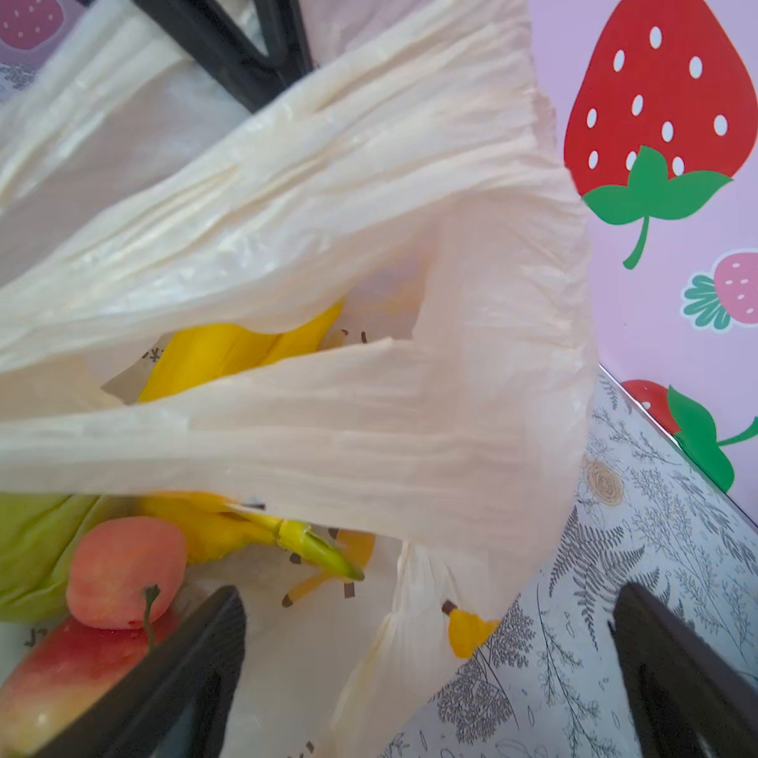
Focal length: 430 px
Prompt: To get my fingers lined up with the green fruit, which way and how far do I move sideways?
a) left: 164 mm
b) right: 164 mm
Response: a)

Prompt: To get my fingers lined up with the apple, which way and how far do I move sideways?
a) left: 119 mm
b) right: 119 mm
Response: a)

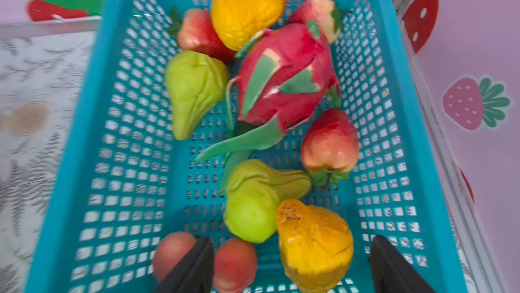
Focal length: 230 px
Prompt: To get my fingers lined up with the green pear at 255,203, which way and how far do I move sideways?
a) right: 29 mm
b) left: 29 mm
Response: b)

Prompt: To get my fingers lined up with the orange pear at 316,246, which way and how far do I move sideways?
Response: right: 20 mm

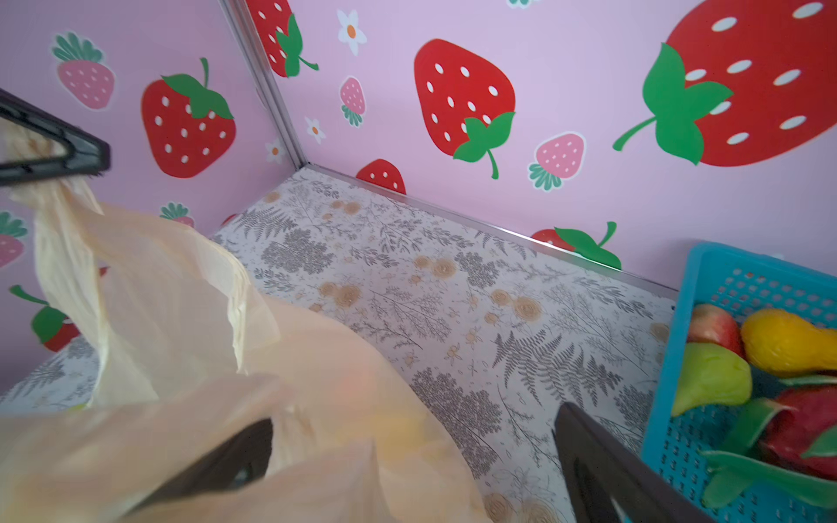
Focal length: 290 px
Prompt: To get my fingers lined up with the green pear at 711,378, which way and how far do I move sideways?
a) left: 314 mm
b) right: 314 mm
Response: b)

